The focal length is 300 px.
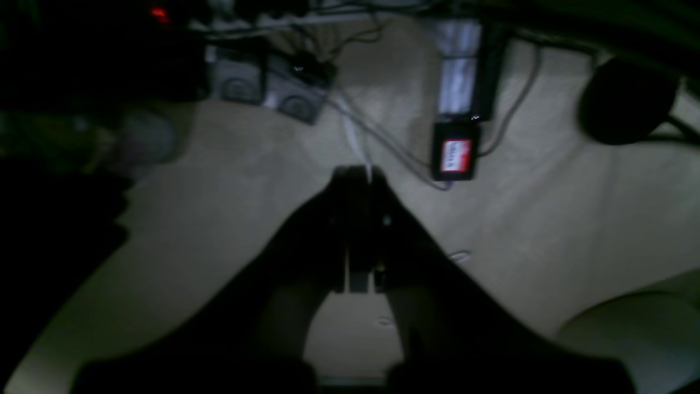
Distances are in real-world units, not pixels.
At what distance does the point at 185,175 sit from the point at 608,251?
0.874m

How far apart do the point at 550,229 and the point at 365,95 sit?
1.485ft

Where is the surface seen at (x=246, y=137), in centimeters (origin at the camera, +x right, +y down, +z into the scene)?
(-19.8, -11.4, 53.8)

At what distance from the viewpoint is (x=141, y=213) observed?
64.7cm

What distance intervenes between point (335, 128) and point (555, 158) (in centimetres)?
38.8

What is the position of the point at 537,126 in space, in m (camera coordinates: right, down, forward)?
(0.302, -0.123, 0.492)

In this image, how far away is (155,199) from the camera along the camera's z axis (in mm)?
626

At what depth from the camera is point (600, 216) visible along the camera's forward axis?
1.857ft

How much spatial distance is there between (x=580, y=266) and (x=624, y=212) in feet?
0.472

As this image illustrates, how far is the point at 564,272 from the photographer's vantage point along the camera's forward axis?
64.4 centimetres

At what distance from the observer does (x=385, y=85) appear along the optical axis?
0.476 metres

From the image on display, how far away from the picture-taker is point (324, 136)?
529 millimetres

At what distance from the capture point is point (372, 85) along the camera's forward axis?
477 millimetres

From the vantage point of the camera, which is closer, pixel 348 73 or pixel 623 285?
pixel 348 73

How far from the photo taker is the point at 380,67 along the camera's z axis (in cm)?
46.1

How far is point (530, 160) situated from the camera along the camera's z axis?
525 millimetres

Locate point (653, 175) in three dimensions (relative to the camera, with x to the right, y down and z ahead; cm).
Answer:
(51.7, -4.2, 50.9)

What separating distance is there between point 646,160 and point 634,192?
0.065 m

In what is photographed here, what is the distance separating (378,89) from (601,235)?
53.0cm
